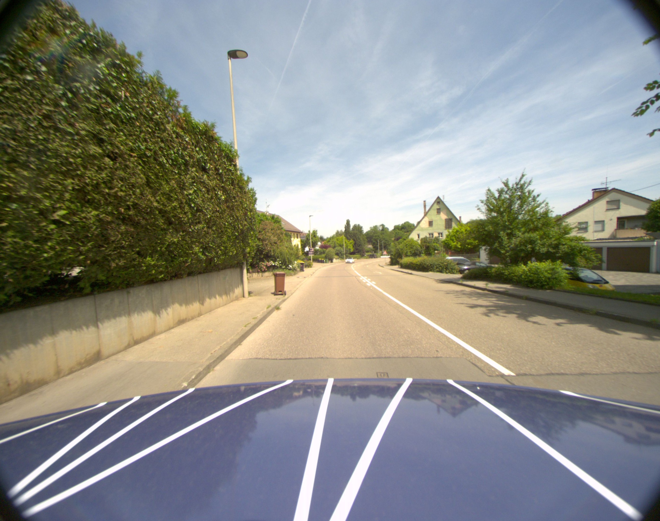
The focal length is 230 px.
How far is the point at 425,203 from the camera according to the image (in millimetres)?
50127

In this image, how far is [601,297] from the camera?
6.41m

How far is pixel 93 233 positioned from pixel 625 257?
31.7 meters

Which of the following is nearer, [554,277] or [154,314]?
[154,314]

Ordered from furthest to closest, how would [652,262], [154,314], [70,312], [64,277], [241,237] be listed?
[652,262] → [241,237] → [154,314] → [70,312] → [64,277]

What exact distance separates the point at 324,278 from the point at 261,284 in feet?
17.5

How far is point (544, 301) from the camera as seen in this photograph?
6.75m

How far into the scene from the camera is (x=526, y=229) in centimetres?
1050

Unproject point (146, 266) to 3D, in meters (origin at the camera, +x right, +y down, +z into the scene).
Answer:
(-3.02, 0.05, 3.79)

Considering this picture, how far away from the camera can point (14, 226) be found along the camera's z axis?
2.17 m

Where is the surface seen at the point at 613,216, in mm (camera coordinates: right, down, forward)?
(37709, -6265, 31008)

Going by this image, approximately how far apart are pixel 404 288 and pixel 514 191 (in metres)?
6.20

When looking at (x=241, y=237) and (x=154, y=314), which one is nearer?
(x=154, y=314)

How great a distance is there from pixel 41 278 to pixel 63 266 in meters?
0.23

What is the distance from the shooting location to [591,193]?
114ft

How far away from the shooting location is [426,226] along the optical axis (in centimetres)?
4508

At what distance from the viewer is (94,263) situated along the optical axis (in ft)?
9.68

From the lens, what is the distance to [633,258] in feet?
61.4

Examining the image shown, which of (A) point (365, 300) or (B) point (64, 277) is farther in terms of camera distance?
(A) point (365, 300)

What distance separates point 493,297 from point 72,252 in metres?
10.00

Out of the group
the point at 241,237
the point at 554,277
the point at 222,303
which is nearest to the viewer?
the point at 222,303

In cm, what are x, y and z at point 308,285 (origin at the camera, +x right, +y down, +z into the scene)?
(-136, 139, 1423)

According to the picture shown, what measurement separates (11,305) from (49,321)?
368mm
